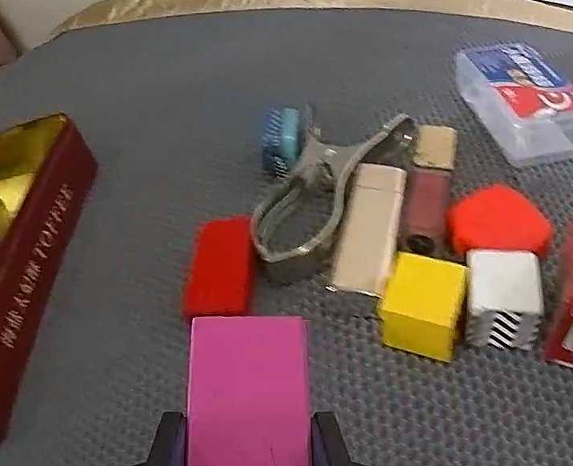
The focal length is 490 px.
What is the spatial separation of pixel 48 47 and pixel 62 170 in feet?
1.33

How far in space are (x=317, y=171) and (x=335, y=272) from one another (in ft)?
0.22

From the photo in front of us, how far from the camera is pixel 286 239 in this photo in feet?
0.82

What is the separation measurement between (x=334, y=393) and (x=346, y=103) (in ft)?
0.68

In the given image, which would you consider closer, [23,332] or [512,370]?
[512,370]

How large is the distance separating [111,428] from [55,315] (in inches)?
3.45

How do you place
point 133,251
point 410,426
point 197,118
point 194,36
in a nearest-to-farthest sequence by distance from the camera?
point 410,426 → point 133,251 → point 197,118 → point 194,36

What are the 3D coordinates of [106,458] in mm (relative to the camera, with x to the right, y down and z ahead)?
(-81, 101, 198)

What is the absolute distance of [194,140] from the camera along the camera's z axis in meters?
0.34

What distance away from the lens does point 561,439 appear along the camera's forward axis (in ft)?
0.53

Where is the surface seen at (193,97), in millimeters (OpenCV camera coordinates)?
(-73, -111, 387)

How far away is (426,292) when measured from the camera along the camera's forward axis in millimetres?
186

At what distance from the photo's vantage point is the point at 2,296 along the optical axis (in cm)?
23.0

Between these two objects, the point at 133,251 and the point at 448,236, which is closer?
the point at 448,236

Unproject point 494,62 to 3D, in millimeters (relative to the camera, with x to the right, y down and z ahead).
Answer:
(128, -108, 275)

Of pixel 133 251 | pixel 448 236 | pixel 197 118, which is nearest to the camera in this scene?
pixel 448 236

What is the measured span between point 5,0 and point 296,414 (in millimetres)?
930

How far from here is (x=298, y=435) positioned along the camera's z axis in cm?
10.7

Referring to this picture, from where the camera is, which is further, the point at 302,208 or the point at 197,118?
the point at 197,118

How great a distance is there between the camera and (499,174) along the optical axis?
0.852 feet

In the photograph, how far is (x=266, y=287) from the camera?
24.0 centimetres

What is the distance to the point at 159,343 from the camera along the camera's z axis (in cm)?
23.3

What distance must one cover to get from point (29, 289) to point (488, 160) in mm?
273
